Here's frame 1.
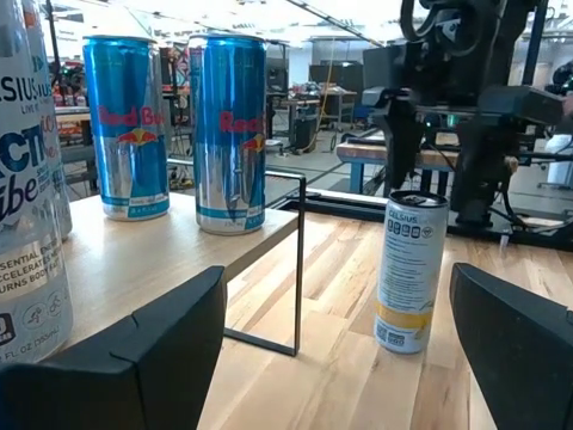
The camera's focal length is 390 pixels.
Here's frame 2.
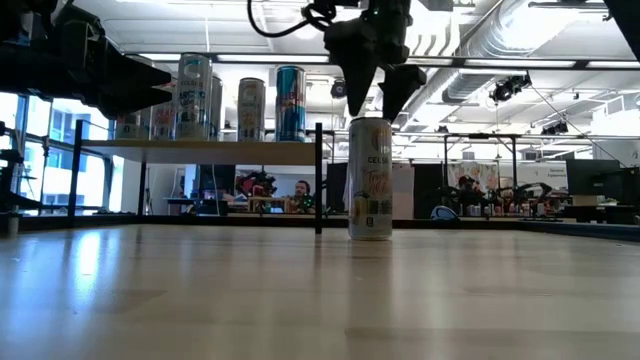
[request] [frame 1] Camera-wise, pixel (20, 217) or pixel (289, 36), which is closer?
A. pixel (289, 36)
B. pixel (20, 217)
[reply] B
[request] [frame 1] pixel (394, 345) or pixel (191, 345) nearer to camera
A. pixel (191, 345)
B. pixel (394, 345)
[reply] A
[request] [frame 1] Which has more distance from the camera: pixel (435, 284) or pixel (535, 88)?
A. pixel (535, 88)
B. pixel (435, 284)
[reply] B
